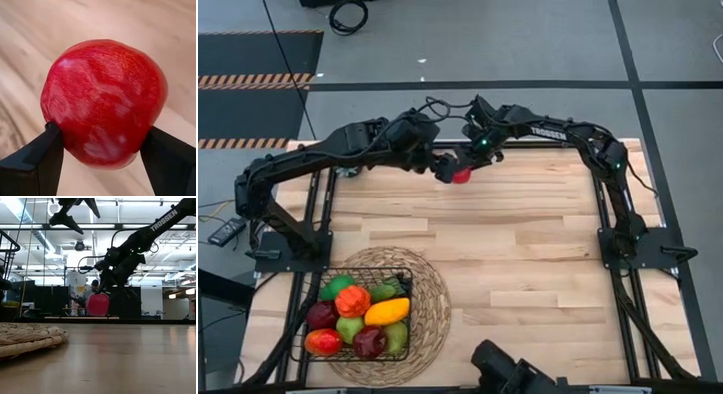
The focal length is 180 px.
Question: Estimate the distance from the fingertips to the red apple at pixel <104, 102>. I need it in cm. A rough figure will do. Spell it out.
Answer: three centimetres

